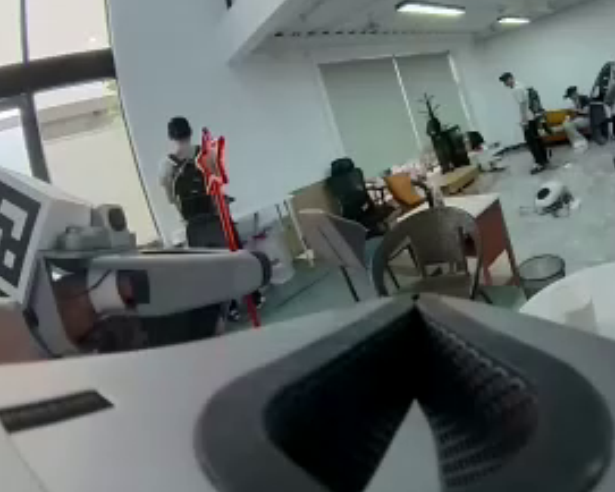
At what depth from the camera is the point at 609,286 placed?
614 millimetres

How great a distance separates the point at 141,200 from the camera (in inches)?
154.96

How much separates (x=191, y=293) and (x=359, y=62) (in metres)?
5.114

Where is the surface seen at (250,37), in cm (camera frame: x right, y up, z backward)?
(-66.0, 194.4, -299.6)

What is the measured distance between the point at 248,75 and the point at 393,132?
2.365 m

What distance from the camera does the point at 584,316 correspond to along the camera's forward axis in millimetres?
496

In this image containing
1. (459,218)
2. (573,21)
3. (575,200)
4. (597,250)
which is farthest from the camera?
(573,21)

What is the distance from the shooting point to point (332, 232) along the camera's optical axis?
192.6 centimetres

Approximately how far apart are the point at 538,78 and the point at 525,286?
4.624 m

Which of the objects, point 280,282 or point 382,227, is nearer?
point 280,282

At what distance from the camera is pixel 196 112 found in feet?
12.043

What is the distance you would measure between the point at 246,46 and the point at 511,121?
14.057 feet

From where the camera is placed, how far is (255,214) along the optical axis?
12.190 feet

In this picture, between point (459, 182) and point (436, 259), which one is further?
point (459, 182)

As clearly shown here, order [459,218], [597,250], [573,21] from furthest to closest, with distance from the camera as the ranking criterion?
[573,21] > [597,250] > [459,218]

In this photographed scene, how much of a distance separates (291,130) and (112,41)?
2.267 m

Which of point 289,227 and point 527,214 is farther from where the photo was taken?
point 289,227

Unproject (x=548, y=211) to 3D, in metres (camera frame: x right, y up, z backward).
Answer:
(2.519, 0.221, -3.083)

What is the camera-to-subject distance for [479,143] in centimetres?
518.9

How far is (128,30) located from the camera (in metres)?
3.202

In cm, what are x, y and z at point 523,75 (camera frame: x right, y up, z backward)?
(340.5, 262.0, -425.3)

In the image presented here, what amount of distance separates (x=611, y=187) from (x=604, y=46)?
2651 mm

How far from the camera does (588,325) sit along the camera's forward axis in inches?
19.61
